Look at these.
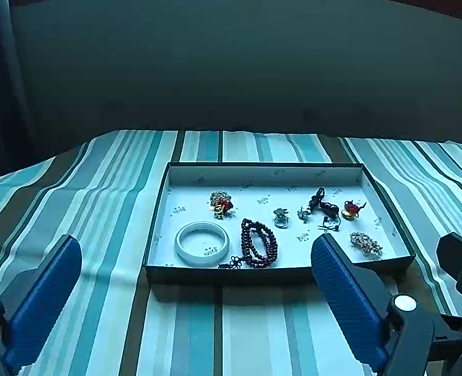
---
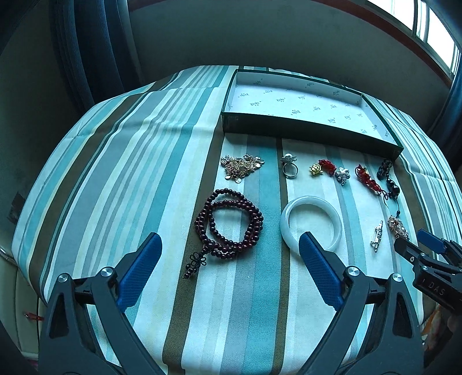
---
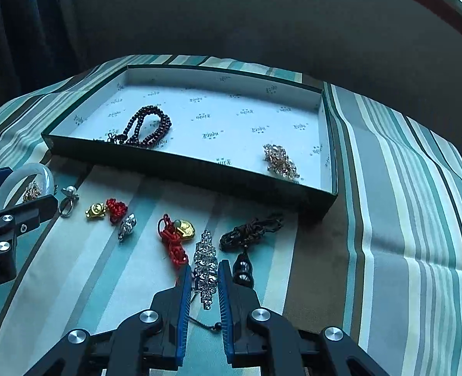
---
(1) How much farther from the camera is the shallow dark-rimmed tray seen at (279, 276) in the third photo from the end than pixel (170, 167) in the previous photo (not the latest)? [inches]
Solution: 4.8
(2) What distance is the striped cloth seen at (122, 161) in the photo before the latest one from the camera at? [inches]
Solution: 8.9
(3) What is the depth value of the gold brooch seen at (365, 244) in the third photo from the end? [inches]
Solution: 15.4
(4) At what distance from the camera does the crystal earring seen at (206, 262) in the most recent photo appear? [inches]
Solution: 4.7
